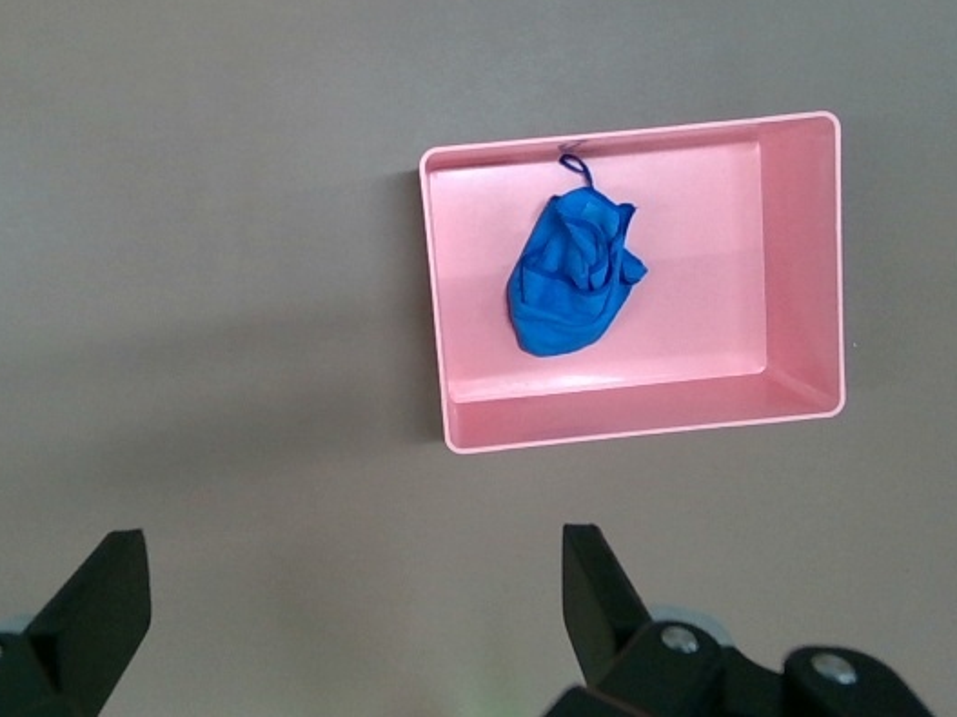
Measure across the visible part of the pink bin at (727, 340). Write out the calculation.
Real size ≈ 33.2 cm
Edges: (434, 302), (839, 264)
Size in pixels = √((839 - 434)² + (302 - 264)²) = 407 px
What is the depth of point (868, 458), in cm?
66.8
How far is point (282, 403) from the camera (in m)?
0.66
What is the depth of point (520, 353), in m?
0.65
